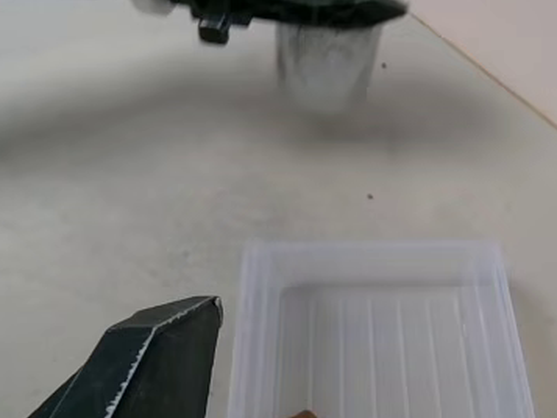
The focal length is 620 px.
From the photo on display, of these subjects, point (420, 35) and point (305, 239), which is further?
point (420, 35)

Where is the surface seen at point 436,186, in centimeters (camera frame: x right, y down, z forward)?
(7.8, -1.1, 29.8)

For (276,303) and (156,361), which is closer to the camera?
(156,361)

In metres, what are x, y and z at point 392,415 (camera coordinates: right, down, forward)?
(0.043, 0.078, 0.222)

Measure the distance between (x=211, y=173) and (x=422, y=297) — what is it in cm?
12.2

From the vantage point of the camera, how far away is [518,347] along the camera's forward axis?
9.01 inches

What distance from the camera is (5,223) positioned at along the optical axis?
0.300 meters

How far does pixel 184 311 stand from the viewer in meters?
0.090

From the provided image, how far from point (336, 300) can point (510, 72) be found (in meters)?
0.193

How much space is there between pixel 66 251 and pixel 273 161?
10.6cm

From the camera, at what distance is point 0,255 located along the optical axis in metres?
0.288

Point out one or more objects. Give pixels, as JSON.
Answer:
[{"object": "shallow clear plastic box", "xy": [381, 359]}]

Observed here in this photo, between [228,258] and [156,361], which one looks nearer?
[156,361]

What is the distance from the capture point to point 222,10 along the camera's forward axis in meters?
0.281

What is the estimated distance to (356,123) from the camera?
0.333 m

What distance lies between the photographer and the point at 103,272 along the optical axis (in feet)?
0.907

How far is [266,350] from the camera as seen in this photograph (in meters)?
0.243
